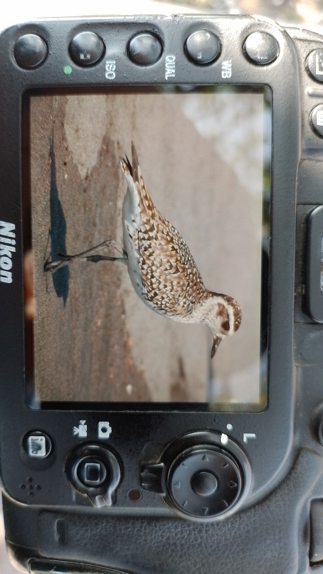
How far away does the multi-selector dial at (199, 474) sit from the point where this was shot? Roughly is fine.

about 14 centimetres

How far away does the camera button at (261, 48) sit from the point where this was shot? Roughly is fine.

about 14 centimetres

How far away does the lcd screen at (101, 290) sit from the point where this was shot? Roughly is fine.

about 14 centimetres

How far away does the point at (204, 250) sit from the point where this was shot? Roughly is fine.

about 14 centimetres

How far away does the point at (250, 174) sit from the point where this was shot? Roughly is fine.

about 14 centimetres

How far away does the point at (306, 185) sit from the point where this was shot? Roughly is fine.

about 14 centimetres

